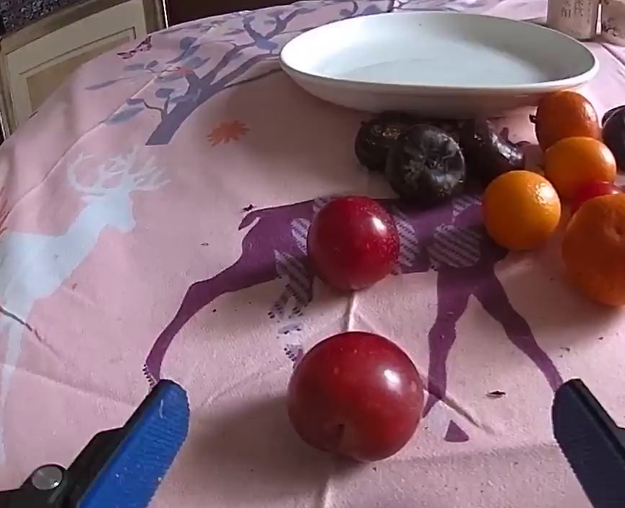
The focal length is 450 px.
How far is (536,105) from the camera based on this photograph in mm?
238

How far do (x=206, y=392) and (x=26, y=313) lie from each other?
0.124m

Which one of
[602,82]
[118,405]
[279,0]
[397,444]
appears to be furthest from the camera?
[279,0]

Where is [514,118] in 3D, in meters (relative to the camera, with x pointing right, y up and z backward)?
(0.139, 0.096, -0.278)

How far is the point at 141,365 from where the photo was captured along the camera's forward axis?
0.567 feet

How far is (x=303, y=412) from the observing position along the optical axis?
12.3cm

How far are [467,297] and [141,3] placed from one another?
1.268 meters

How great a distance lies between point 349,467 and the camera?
13.0 cm

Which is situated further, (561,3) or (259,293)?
(561,3)

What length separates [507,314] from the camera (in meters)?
0.164

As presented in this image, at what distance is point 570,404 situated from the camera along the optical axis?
0.291ft

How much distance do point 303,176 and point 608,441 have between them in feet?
0.711

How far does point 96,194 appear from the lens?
28.0 cm

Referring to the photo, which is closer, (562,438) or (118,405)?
(562,438)

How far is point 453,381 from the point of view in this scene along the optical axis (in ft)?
0.483

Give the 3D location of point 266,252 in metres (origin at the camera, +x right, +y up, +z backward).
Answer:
(-0.022, 0.001, -0.214)

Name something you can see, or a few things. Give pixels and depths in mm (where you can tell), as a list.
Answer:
- empty white plate (556,75)
- pink tablecloth (14,364): 178 mm
- red plum (355,397): 116 mm

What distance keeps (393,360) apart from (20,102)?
4.941ft
